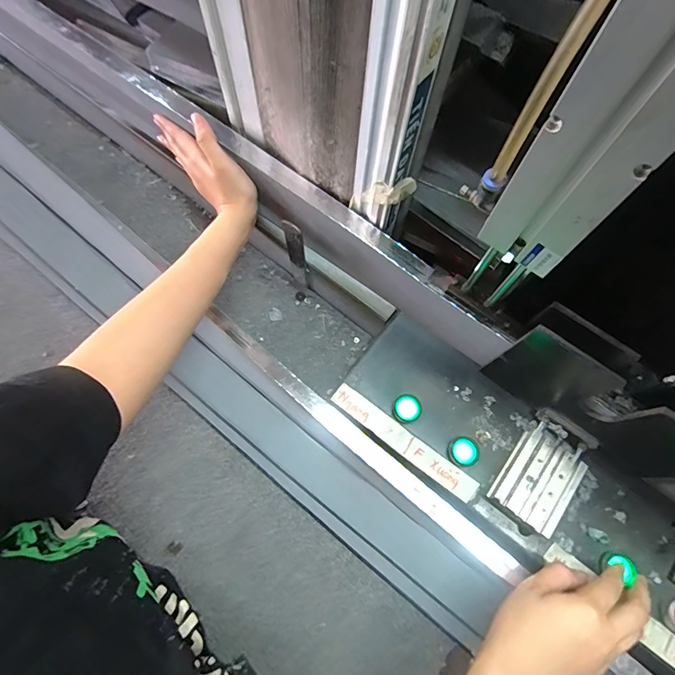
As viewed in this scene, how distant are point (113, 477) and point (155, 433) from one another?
0.213ft

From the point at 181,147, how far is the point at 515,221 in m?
0.390

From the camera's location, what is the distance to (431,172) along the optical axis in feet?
1.309

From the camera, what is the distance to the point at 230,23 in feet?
1.069

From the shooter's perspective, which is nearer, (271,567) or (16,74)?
(271,567)

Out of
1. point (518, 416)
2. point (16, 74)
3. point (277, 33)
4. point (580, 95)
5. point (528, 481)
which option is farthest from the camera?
point (16, 74)

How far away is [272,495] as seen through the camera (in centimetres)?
47.1

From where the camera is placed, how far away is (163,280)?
407 millimetres

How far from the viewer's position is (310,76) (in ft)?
0.999

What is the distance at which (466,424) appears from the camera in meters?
0.420

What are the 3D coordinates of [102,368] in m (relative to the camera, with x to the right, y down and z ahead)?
(-0.199, 0.027, 0.342)

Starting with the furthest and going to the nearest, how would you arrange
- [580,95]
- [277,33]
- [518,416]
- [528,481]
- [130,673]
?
[518,416], [528,481], [277,33], [130,673], [580,95]

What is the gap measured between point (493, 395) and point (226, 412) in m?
0.293

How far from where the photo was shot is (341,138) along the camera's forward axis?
1.138 ft

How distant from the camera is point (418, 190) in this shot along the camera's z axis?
414 mm

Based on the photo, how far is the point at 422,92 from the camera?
272 millimetres

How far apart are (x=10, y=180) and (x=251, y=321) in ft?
1.434

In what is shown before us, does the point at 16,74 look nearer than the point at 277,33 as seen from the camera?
No

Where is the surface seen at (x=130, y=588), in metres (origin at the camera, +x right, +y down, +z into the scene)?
(-0.136, 0.165, 0.265)

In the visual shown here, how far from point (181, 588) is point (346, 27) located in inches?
20.91

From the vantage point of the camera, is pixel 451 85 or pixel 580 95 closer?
pixel 580 95

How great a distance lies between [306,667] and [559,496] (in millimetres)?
311

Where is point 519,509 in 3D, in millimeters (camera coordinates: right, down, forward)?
(167, 158, 372)
